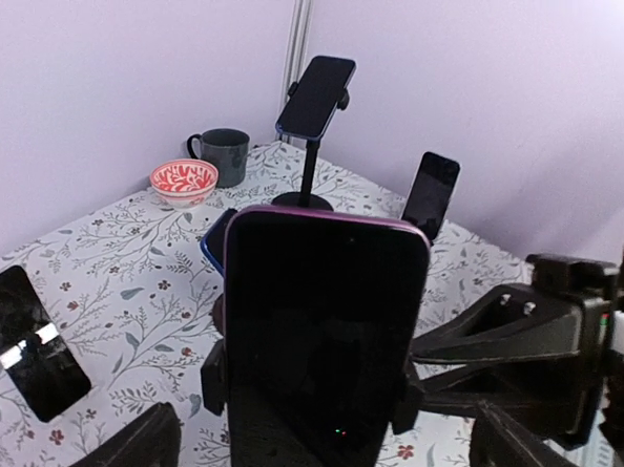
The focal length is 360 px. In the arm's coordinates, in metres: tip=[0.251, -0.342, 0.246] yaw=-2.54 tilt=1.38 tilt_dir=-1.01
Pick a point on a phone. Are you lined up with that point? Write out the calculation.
Phone: at (326, 315)
Where the gripper would land, going straight down: below the image
Error right in the image ≈ 0.001 m
Error up in the image ≈ 0.044 m
Image right, in the arm's axes = (cos(yaw), sin(yaw)) = (cos(-2.54), sin(-2.54)) = (-0.824, -0.566)
Image up, in the arm's axes = (-sin(yaw), cos(yaw)) = (0.566, -0.824)
Move = error right * image right + error up * image up = 0.001 * (-0.824, -0.566) + 0.044 * (0.566, -0.824) = (0.024, -0.037) m
Goal = tip + move = (0.251, -0.342) + (0.024, -0.037) = (0.275, -0.379) m
Distance to move = sqrt(0.024^2 + (-0.037)^2) = 0.044 m
Lined up (within 0.02 m)? 0.044 >= 0.02, so no
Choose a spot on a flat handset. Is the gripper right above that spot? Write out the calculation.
Flat handset: at (32, 352)
Where the gripper would land, going straight down: below the image
Error right in the image ≈ -0.242 m
Error up in the image ≈ 0.097 m
Image right, in the arm's axes = (cos(yaw), sin(yaw)) = (cos(-2.54), sin(-2.54)) = (-0.824, -0.566)
Image up, in the arm's axes = (-sin(yaw), cos(yaw)) = (0.566, -0.824)
Move = error right * image right + error up * image up = -0.242 * (-0.824, -0.566) + 0.097 * (0.566, -0.824) = (0.254, 0.057) m
Goal = tip + move = (0.251, -0.342) + (0.254, 0.057) = (0.505, -0.285) m
Distance to move = sqrt(0.254^2 + 0.057^2) = 0.260 m
Lined up (within 0.02 m)? 0.260 >= 0.02, so no
